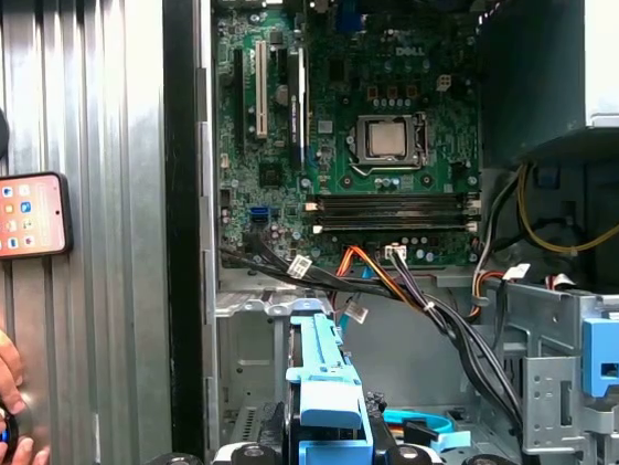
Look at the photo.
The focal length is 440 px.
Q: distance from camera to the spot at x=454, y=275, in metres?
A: about 0.423 metres
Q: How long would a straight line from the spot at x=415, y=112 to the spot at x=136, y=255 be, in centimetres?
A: about 30.1 centimetres
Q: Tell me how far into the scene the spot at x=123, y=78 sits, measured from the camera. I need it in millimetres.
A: about 426 millimetres
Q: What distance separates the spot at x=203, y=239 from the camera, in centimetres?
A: about 25.5 centimetres
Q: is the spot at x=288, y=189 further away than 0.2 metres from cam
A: yes
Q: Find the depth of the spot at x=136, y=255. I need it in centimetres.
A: about 42.1 centimetres
